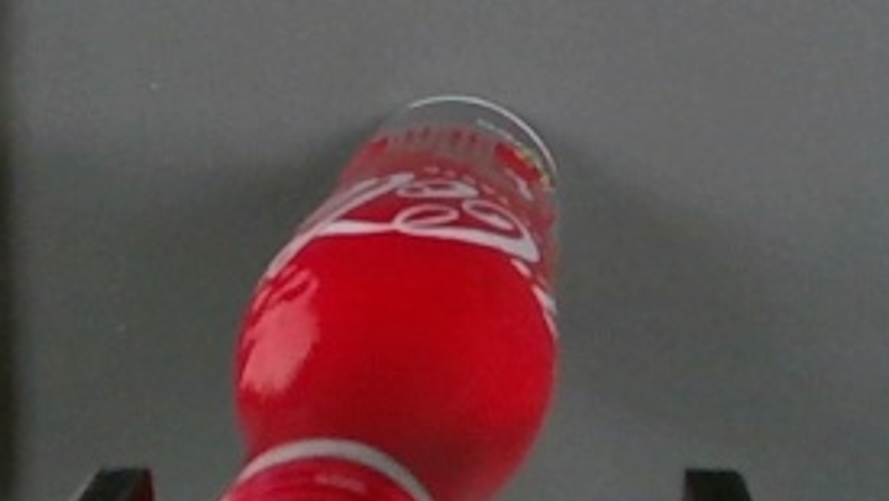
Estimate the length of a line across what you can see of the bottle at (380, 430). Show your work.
Real span ≈ 4.3 cm
Opposite edges: (237, 363), (500, 486)
Span in pixels = √((500 − 237)² + (486 − 363)²) = 290 px
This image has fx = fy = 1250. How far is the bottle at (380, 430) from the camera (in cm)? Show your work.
Depth = focal length × real span / span in pixels = 1250 × 4.3 / 290 = 18.5 cm
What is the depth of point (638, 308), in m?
0.32
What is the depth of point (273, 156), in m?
0.31
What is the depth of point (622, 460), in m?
0.32
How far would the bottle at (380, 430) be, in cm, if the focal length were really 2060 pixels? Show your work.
Depth = focal length × real span / span in pixels = 2060 × 4.3 / 290 = 30.5 cm
